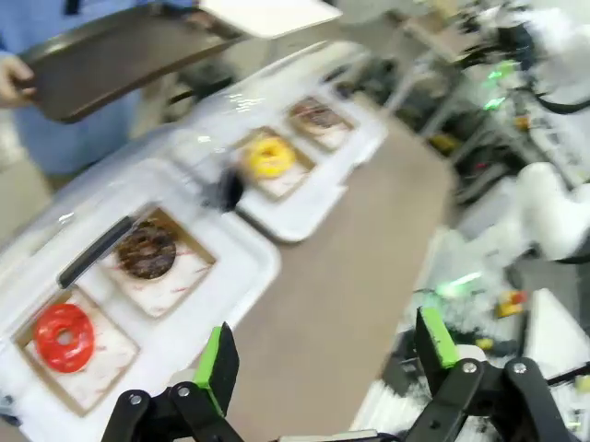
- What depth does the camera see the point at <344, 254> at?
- The camera is separated from the point at <344, 254> by 61 cm.
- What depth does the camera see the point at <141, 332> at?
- The camera is separated from the point at <141, 332> by 41 cm.
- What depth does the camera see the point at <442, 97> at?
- The camera is separated from the point at <442, 97> by 239 cm.
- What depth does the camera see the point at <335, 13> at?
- The camera is separated from the point at <335, 13> by 131 cm.
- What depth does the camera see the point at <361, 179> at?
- The camera is separated from the point at <361, 179> by 73 cm.
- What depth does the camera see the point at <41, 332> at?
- The camera is separated from the point at <41, 332> by 32 cm.
